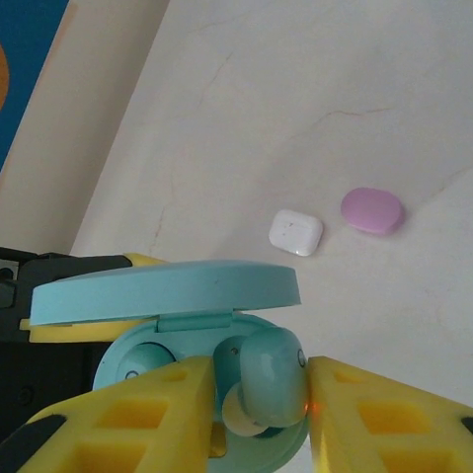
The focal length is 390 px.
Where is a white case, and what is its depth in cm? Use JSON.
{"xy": [295, 231], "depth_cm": 41.8}
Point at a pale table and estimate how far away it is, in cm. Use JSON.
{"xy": [453, 118], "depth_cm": 37.2}
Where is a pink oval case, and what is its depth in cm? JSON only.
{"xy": [372, 210], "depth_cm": 37.0}
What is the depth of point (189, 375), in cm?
7.9
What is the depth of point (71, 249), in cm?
68.8
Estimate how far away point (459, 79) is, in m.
0.377
